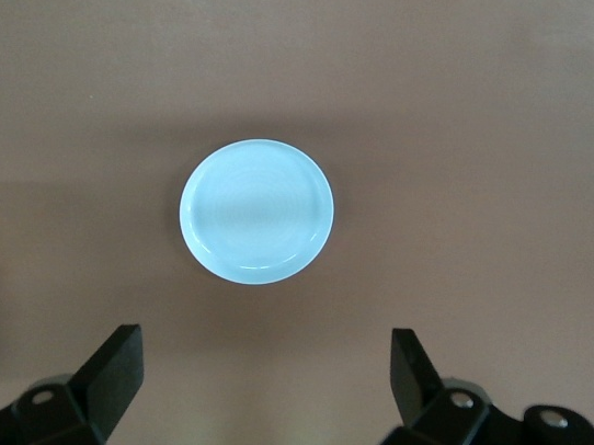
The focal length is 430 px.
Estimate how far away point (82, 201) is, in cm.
49.0
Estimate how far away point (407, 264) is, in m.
0.583
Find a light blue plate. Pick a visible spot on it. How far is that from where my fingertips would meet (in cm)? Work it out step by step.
Where the fingertips would meet: pixel (270, 338), depth ≈ 16.4 cm
Light blue plate: pixel (255, 206), depth ≈ 52.2 cm
Ahead = object depth − fingertip depth = 52.2 − 16.4 = 35.8 cm
Right of the fingertips ≈ -4.2 cm
Down from the fingertips ≈ -3.2 cm
Straight-line distance = √(ahead² + right² + down²) = √(35.8² + (-4.2)² + (-3.2)²) = 36.2 cm
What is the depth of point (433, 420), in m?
0.098
